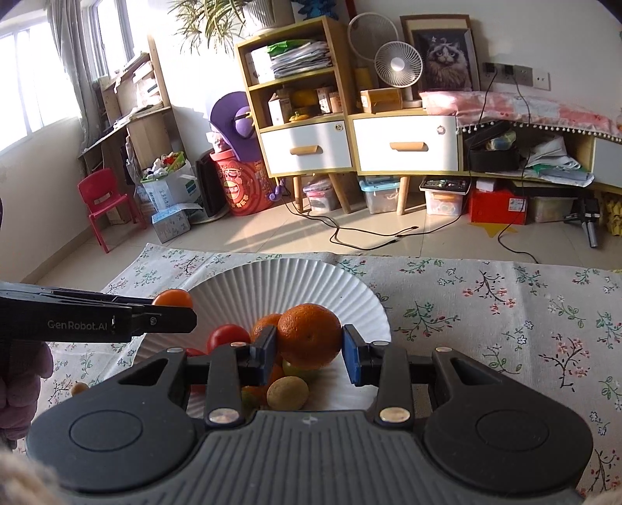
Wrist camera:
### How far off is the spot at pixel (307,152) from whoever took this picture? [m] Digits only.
1.03

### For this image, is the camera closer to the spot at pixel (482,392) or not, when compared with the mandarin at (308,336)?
yes

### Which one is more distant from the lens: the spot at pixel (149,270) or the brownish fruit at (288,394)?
spot at pixel (149,270)

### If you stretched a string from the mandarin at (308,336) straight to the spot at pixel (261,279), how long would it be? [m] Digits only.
0.15

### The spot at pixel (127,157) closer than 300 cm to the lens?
yes

